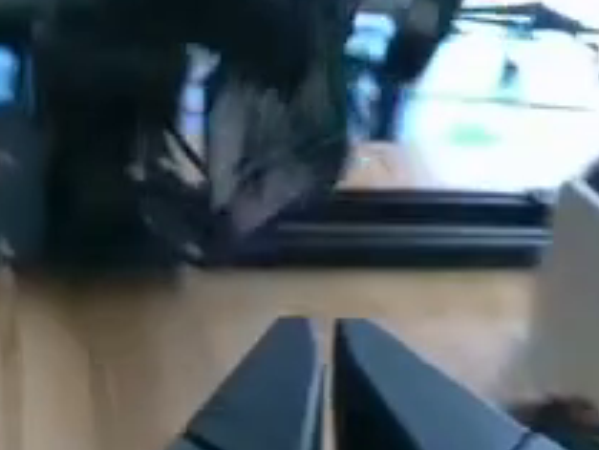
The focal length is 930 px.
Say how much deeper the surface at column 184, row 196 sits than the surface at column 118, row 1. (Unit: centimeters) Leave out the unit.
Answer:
24.5
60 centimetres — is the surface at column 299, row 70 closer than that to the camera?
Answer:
yes
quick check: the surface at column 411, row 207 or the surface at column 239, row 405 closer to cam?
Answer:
surface at column 239, row 405
